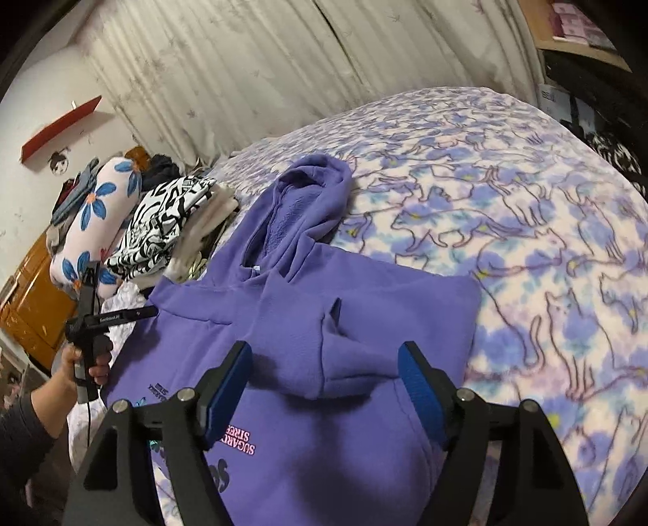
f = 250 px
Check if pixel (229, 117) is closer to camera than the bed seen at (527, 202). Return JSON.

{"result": false}

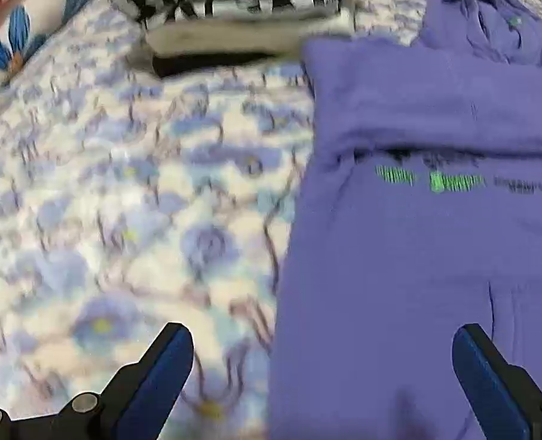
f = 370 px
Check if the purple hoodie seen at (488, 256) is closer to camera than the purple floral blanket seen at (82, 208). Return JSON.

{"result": true}

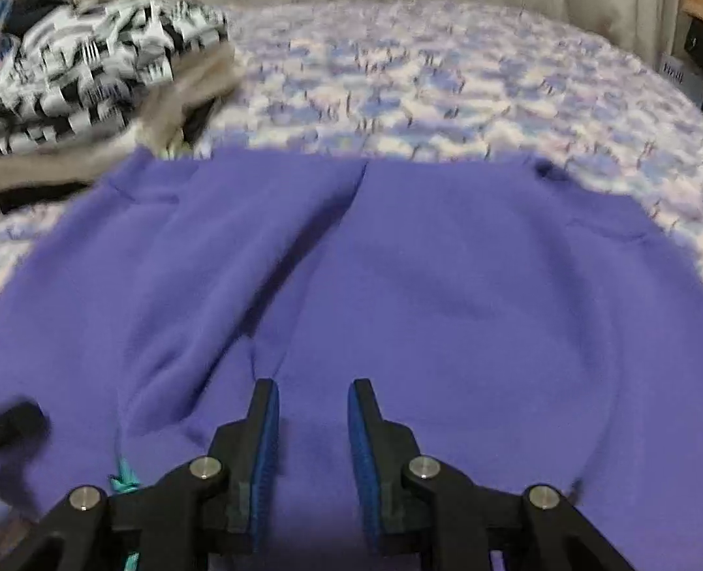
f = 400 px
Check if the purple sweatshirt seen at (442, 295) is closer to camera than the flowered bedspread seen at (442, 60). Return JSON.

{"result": true}

